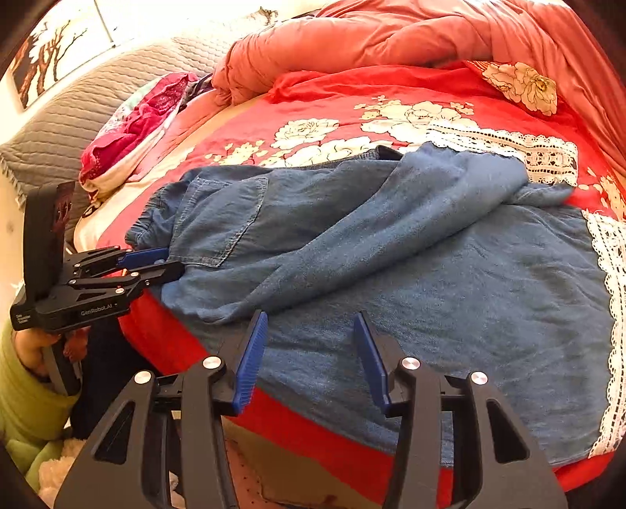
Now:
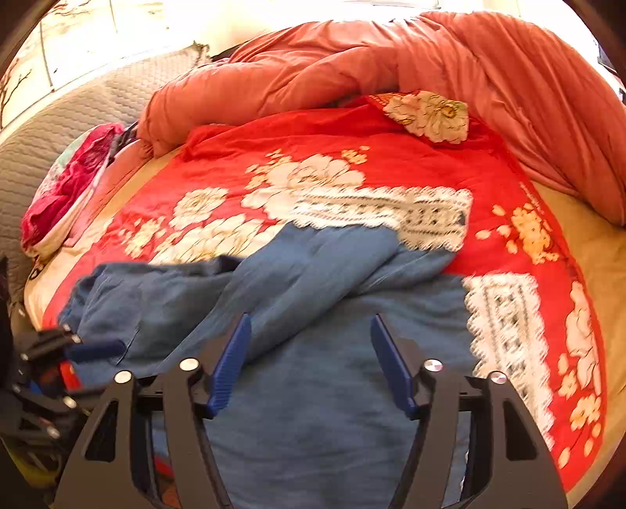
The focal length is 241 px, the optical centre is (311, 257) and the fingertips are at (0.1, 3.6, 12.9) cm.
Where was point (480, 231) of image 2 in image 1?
[581, 184]
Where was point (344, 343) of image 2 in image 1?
[506, 242]
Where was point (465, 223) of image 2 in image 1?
[576, 168]
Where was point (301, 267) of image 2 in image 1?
[458, 172]
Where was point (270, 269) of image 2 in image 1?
[433, 166]
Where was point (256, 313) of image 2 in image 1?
[427, 201]
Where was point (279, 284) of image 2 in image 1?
[443, 181]
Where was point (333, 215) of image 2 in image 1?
[465, 144]
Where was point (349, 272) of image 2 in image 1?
[504, 181]
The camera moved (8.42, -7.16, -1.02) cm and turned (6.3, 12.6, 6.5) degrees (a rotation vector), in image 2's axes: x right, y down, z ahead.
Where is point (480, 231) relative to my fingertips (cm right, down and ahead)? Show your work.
Match in image 1: (581, 184)
Lens distortion: too large to triangulate
Depth by eye: about 21.0 cm
Right of the camera: about 18.1 cm
Down from the camera: about -2.8 cm
Offset = (right, down, depth) - fingertips = (18.1, -2.8, 21.0) - (0.1, 3.6, 12.9) = (18.0, -6.4, 8.1) cm
Would closing now pinch that exact spot? no
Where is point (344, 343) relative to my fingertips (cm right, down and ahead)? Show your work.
Match in image 1: (506, 242)
Lens distortion: too large to triangulate
Depth by eye: about 16.0 cm
Right of the camera: about 2.3 cm
Down from the camera: about 6.0 cm
Offset = (right, down, depth) - fingertips = (2.3, 6.0, 16.0) - (0.1, 3.6, 12.9) = (2.2, 2.4, 3.1) cm
Would closing now pinch that exact spot? no
